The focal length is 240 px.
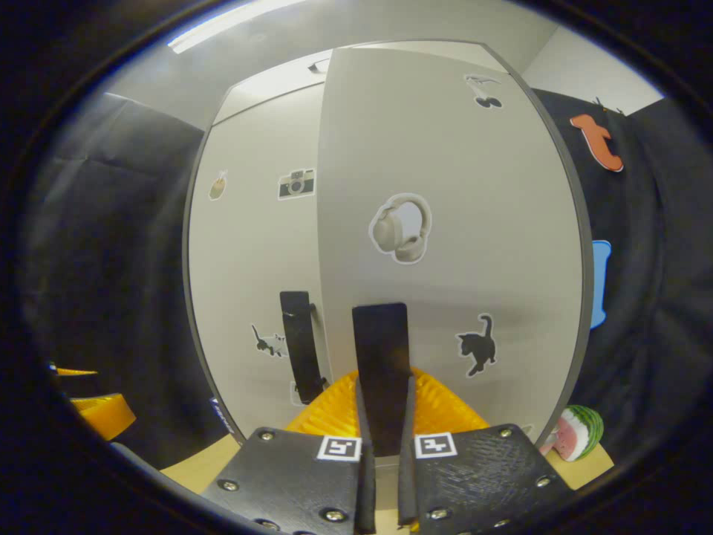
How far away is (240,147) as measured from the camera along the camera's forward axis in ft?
0.88

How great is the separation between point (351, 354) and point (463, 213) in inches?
5.25

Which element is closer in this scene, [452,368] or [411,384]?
[411,384]

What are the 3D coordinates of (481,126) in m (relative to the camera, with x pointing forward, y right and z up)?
(0.143, 0.098, 0.133)

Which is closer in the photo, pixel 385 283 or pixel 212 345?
pixel 385 283

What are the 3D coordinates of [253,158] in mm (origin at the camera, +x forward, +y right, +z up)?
(261, -139, 160)

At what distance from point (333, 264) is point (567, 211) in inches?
7.79

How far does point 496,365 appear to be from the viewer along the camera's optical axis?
14.7 cm

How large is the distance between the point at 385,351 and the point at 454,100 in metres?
0.23

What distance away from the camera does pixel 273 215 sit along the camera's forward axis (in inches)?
9.88

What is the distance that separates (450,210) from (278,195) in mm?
190

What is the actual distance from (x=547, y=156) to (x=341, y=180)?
0.18m

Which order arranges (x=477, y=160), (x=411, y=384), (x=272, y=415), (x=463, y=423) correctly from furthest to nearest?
1. (x=272, y=415)
2. (x=477, y=160)
3. (x=411, y=384)
4. (x=463, y=423)

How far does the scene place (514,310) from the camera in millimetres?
145

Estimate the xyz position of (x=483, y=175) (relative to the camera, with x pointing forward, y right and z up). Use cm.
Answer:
(14.5, 9.0, 7.8)

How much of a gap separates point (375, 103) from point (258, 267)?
220 mm

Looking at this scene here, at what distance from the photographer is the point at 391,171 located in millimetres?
152

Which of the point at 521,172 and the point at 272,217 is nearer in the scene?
the point at 521,172

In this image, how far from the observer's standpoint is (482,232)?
0.479 ft

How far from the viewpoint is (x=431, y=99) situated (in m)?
0.15

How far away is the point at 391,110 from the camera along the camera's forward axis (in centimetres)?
15.0

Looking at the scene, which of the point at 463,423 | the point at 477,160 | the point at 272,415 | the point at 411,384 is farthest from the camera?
the point at 272,415

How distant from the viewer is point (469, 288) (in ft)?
0.48
